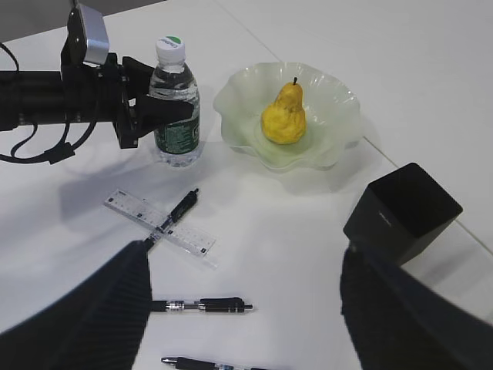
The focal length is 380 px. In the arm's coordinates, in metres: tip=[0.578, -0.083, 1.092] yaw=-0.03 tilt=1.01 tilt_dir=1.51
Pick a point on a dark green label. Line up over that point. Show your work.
Dark green label: at (177, 138)
Spot straight below the gripper: (221, 367)
Gap right in the image ≈ -0.064 m
Gap up in the image ≈ 0.260 m
Image right, in the arm's axes = (cos(yaw), sin(yaw)) = (cos(-0.03), sin(-0.03)) = (1.000, -0.030)
Image up, in the arm's axes = (-sin(yaw), cos(yaw)) = (0.030, 1.000)
Move = gap right × image right + gap up × image up = -0.064 × (1.000, -0.030) + 0.260 × (0.030, 1.000) = (-0.056, 0.262) m
New position = tip + move = (0.578, -0.083) + (-0.056, 0.262) = (0.522, 0.179) m
Distance to move = √((-0.056)² + 0.262²) = 0.268 m
Lined up before moving (within 0.02 m)? 0.268 ≥ 0.02, so no
